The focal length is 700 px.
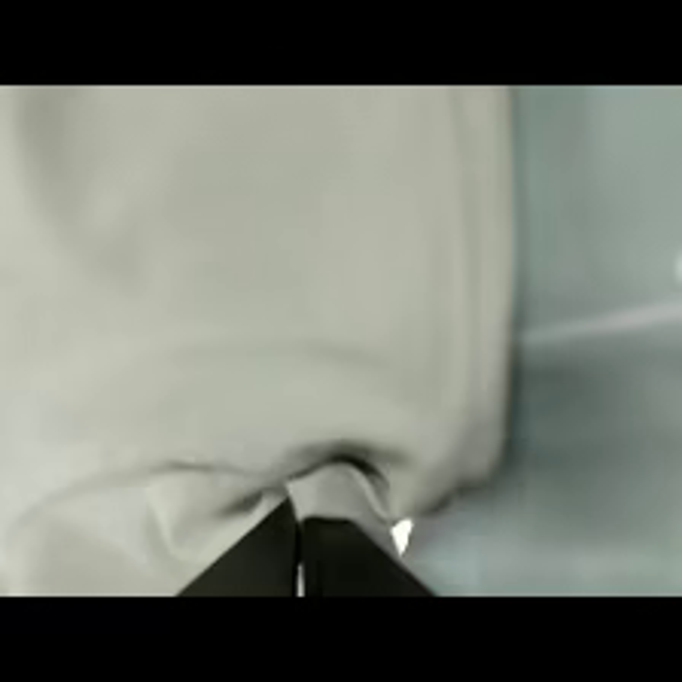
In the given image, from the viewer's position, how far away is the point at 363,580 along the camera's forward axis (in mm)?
137
